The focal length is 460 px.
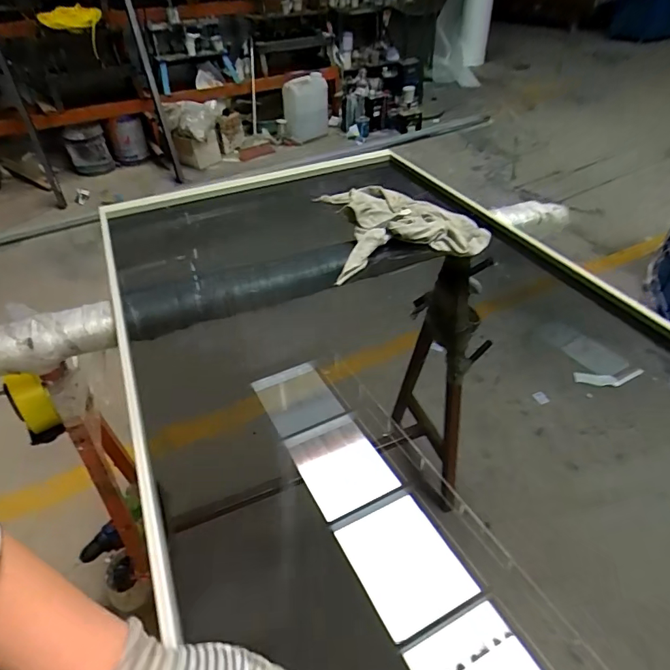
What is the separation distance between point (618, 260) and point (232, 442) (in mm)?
2220

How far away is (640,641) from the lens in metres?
1.17

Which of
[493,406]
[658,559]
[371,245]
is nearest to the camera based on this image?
[371,245]

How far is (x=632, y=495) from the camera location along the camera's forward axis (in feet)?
4.71

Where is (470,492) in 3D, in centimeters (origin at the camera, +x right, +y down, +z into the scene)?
(45.8, 53.3, 156.7)

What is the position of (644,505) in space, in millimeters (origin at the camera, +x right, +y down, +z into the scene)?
(942, 520, 1414)

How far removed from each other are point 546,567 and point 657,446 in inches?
22.43

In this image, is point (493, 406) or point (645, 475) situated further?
point (493, 406)

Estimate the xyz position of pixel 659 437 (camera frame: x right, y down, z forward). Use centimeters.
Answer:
(109.9, 34.6, 157.0)

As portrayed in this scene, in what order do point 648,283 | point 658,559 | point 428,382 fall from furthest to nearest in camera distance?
point 648,283, point 428,382, point 658,559

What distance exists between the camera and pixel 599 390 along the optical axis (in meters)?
1.77

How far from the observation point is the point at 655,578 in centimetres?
128.2

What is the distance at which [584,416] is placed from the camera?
167.0 centimetres

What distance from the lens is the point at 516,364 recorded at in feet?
6.26

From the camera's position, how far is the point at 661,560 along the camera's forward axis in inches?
51.49

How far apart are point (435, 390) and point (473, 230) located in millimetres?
1222

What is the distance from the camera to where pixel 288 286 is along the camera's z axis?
843mm

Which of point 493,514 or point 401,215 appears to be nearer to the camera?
point 401,215

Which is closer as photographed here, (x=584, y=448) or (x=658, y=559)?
(x=658, y=559)

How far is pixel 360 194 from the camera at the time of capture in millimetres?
1018

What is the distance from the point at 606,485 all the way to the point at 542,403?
0.35 m

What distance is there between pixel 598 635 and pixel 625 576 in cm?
18.8

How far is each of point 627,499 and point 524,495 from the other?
0.966 feet
